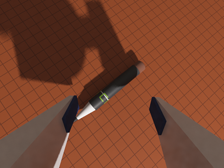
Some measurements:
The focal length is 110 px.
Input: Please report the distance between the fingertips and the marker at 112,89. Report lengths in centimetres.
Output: 1.7 centimetres.
